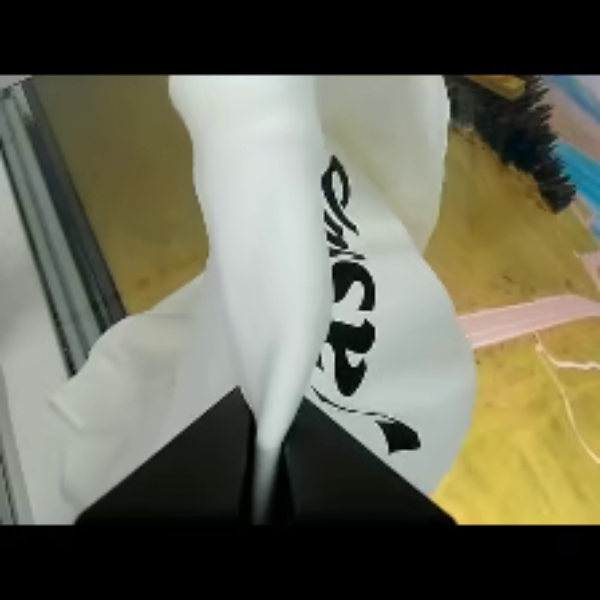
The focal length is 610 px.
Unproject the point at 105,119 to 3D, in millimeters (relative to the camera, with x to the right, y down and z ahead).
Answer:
(-222, -307, 882)

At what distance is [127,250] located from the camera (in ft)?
2.337

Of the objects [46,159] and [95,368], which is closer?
[95,368]

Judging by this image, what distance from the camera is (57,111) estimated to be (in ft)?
3.035

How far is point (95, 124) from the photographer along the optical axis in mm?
882

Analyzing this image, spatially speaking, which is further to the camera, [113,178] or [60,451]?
[113,178]

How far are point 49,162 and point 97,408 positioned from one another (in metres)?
0.425

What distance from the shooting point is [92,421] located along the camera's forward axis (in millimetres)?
583

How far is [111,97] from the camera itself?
0.913 meters

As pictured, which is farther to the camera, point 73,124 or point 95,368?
point 73,124

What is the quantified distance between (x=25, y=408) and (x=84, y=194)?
314mm

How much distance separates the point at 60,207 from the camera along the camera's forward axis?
0.788 m

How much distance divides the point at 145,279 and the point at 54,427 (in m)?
0.189

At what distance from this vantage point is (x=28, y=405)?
610 mm

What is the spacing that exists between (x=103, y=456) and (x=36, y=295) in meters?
0.239

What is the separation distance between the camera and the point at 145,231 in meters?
0.725

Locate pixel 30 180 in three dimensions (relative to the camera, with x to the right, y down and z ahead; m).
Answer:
(-0.311, -0.207, 0.835)

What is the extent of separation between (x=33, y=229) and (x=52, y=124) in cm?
22.0

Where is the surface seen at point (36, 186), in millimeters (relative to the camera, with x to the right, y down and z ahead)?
(-300, -197, 824)

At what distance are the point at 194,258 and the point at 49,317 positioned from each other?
0.171 meters

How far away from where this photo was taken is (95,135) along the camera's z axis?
86.6 centimetres
